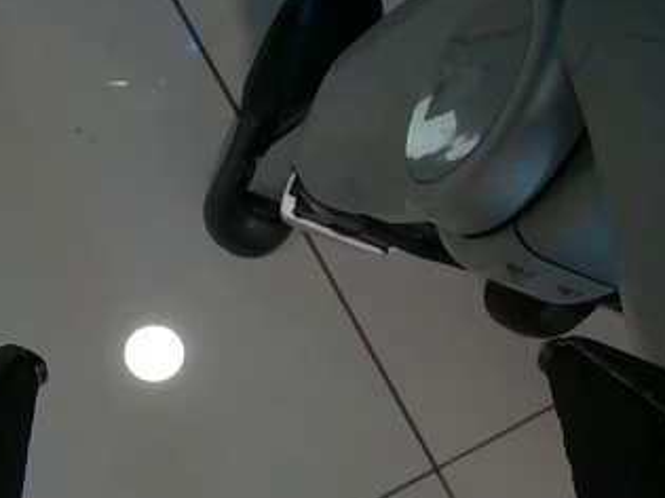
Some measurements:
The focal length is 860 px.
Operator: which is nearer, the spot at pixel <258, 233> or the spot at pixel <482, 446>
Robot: In the comparison between the spot at pixel <258, 233> and the spot at pixel <482, 446>, the closer to the camera is the spot at pixel <258, 233>.
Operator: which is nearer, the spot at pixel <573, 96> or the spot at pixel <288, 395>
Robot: In the comparison between the spot at pixel <573, 96> and the spot at pixel <288, 395>, the closer to the camera is the spot at pixel <573, 96>.
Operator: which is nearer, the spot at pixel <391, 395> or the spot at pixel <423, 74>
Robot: In the comparison between the spot at pixel <391, 395> and the spot at pixel <423, 74>, the closer to the camera is the spot at pixel <423, 74>.
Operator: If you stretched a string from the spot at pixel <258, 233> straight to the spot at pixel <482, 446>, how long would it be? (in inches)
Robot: Going straight from the spot at pixel <258, 233> to the spot at pixel <482, 446> covers 10.0 in.
